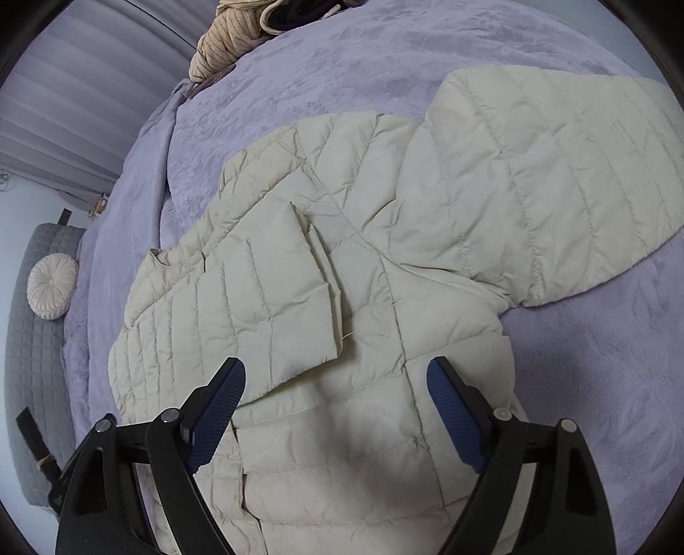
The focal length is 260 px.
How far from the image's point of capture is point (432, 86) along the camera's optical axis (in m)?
0.178

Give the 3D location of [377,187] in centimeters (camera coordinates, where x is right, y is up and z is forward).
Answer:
(2.5, 6.5, 15.5)

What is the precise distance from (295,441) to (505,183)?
0.616ft

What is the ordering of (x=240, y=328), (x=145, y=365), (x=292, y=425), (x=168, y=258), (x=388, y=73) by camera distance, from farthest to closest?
(x=168, y=258), (x=145, y=365), (x=388, y=73), (x=240, y=328), (x=292, y=425)

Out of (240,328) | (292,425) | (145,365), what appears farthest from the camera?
(145,365)

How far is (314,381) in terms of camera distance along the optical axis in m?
0.144

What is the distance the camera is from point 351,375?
133 mm

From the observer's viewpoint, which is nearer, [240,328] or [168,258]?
[240,328]

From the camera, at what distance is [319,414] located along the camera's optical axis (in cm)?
13.8

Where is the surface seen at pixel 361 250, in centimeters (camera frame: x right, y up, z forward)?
(1.4, 2.3, 15.3)

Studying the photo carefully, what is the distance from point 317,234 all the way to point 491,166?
0.379 ft

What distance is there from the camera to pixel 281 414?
5.88 inches

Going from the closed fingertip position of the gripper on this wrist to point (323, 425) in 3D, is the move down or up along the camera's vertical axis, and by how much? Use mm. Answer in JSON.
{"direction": "down", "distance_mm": 40}

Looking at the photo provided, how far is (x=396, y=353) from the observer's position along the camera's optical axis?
0.125 metres

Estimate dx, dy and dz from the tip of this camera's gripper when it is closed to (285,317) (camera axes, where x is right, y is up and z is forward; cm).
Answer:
(-3.2, 2.0, 2.3)

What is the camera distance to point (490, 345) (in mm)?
105

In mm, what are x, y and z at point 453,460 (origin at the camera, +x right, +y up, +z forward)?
(56, -82, 96)

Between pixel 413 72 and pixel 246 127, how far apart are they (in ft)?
0.811

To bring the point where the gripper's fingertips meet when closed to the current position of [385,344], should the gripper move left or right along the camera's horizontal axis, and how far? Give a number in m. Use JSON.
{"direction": "right", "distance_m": 0.023}

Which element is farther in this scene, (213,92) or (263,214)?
(213,92)

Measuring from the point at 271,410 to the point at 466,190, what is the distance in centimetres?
17.4

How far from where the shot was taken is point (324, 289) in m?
0.147

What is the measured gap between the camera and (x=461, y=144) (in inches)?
4.64

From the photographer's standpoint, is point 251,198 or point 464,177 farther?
point 251,198

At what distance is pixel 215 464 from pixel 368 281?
18.9 centimetres

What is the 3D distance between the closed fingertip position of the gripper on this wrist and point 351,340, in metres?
0.016

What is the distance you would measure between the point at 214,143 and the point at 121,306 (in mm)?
357
